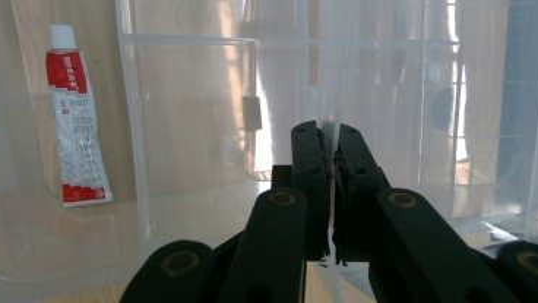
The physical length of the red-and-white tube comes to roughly 12.2 centimeters.
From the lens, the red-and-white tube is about 20.5 centimeters away.
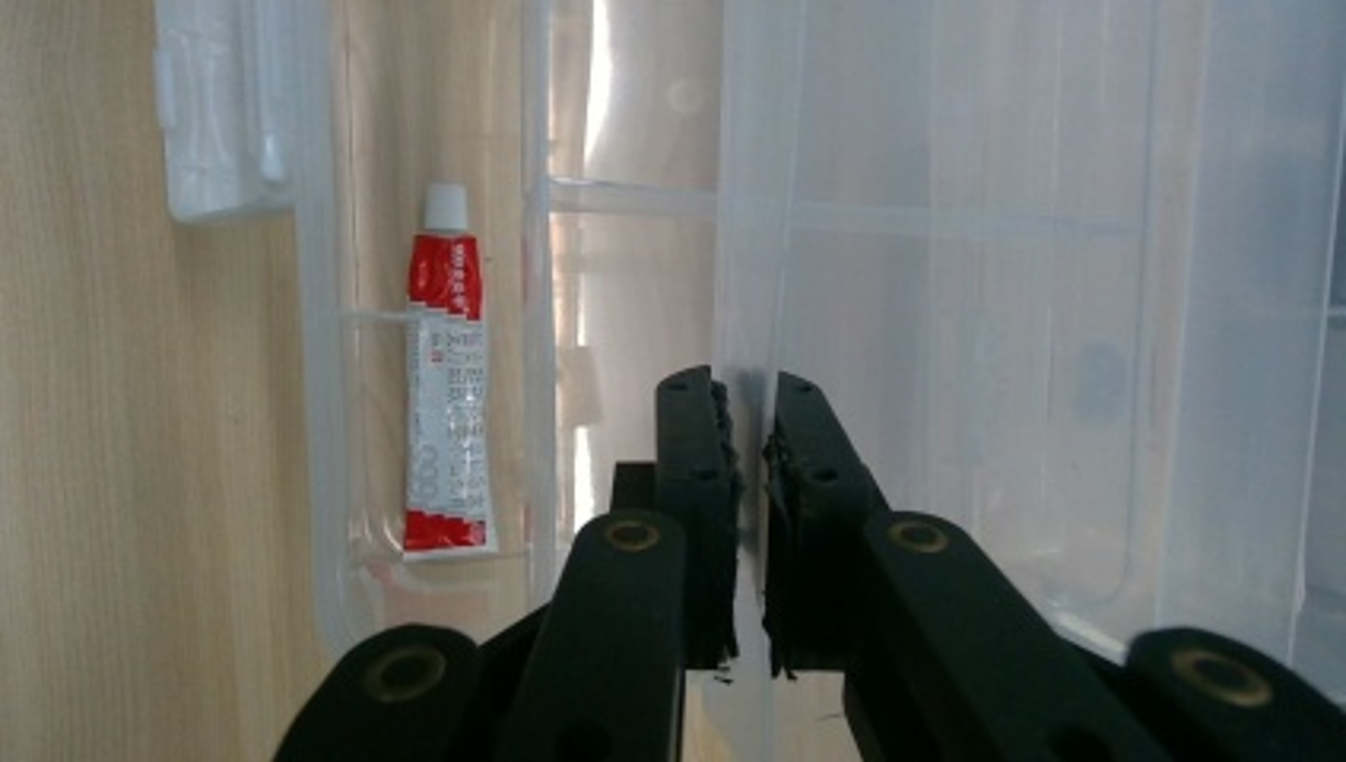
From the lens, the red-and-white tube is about 21.7 centimeters away.
